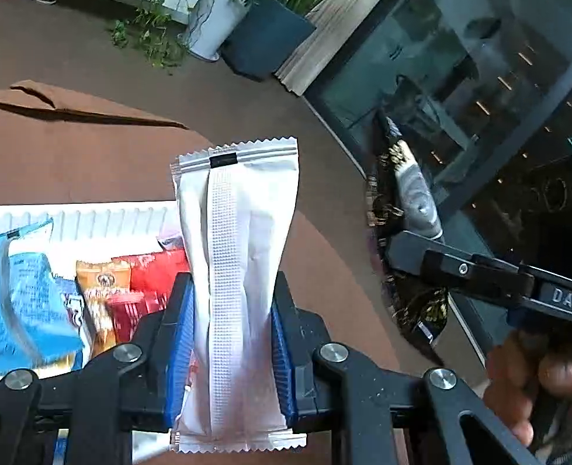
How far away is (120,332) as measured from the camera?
0.858 feet

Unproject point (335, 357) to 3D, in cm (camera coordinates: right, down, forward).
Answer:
(1.2, 3.0, 8.4)

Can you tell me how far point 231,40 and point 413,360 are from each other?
2018 mm

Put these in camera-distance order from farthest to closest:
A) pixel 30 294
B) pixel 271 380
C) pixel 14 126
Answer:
pixel 14 126
pixel 30 294
pixel 271 380

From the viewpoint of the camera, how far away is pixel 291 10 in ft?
5.98

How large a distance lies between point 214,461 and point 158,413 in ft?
0.88

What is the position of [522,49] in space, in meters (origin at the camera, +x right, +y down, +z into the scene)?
(1.854, -1.264, 2.030)

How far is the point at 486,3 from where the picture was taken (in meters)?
2.00

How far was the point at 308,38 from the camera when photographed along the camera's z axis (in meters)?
2.18

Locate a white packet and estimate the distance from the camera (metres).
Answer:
(232,285), 0.112 metres

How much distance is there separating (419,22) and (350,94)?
807 millimetres

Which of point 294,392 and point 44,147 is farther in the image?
point 44,147

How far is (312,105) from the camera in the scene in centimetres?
262.3

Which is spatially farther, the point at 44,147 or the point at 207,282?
the point at 44,147

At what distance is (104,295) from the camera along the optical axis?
27.2 cm

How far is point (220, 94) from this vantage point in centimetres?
173.8

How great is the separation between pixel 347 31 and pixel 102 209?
239.0 cm

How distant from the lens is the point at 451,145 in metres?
2.44
